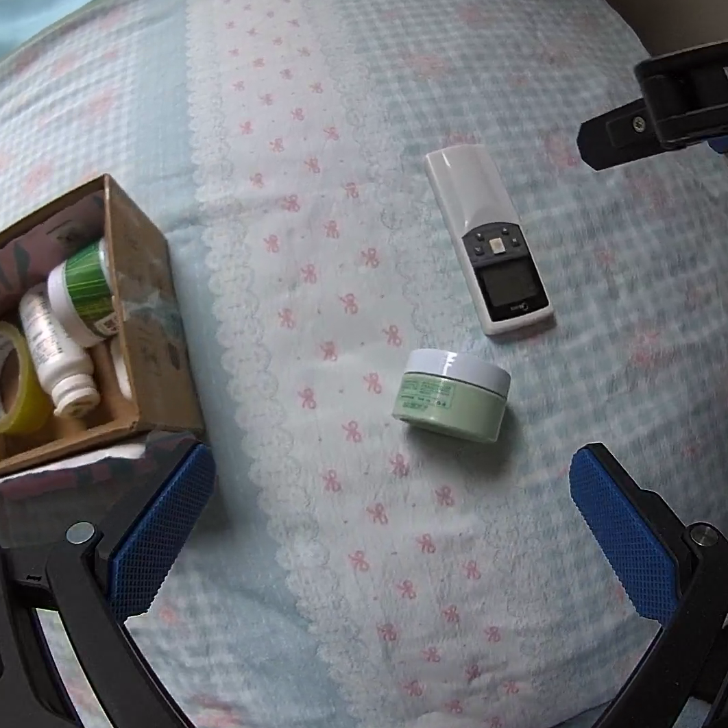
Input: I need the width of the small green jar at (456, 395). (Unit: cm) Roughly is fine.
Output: 6 centimeters
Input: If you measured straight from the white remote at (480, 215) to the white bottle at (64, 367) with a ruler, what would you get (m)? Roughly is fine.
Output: 0.34 meters
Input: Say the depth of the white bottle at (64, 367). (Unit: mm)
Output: 241 millimeters
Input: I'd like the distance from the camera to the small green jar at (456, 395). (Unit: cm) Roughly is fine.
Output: 24 centimeters
